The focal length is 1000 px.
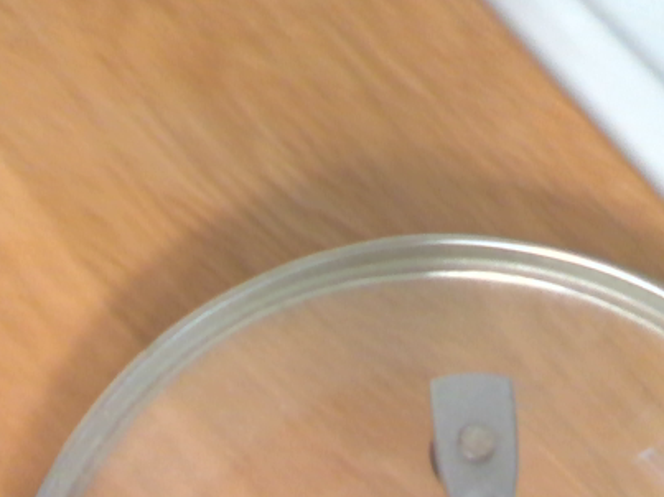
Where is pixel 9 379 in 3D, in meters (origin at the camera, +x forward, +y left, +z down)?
(0.201, 0.066, 0.027)

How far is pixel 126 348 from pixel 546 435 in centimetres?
8.7

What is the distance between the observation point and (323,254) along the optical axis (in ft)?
0.663

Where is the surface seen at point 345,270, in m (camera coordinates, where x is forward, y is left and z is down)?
(0.203, -0.003, 0.005)

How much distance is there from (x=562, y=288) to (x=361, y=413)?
4.9 centimetres

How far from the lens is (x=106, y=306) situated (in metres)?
0.205

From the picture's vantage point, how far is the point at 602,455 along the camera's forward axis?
0.674ft

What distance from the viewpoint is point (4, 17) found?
0.717 feet

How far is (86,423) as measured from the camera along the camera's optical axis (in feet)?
0.625

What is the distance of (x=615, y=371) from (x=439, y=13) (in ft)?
0.279

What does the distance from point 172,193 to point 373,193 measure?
43 millimetres

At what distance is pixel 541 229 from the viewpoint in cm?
21.1

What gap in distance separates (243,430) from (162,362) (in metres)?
0.021

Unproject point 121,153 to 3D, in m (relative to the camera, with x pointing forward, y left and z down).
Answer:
(0.213, 0.045, -0.020)

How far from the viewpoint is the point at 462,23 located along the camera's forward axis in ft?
0.730

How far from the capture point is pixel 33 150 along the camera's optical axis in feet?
0.695

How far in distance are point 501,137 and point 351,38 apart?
3.9 centimetres

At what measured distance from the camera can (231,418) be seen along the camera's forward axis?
7.85 inches
